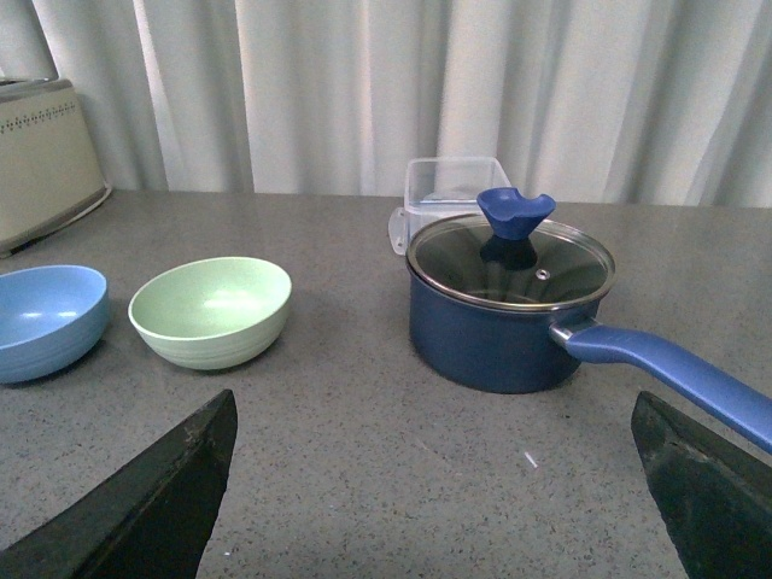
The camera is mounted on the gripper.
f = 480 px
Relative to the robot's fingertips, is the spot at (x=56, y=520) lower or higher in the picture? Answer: In the picture, the spot at (x=56, y=520) appears lower than the robot's fingertips.
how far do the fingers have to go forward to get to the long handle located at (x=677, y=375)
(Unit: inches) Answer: Approx. 5.0 in.
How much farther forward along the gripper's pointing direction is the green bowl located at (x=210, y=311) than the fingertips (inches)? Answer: 12.4 in from the fingertips.
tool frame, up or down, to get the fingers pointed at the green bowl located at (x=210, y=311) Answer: Shift down.
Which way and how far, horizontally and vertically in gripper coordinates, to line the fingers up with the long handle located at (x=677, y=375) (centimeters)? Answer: It's 14.9 cm right and 9.7 cm down.
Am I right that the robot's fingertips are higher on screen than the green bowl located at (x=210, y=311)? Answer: No.
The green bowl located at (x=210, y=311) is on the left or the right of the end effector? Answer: Left.
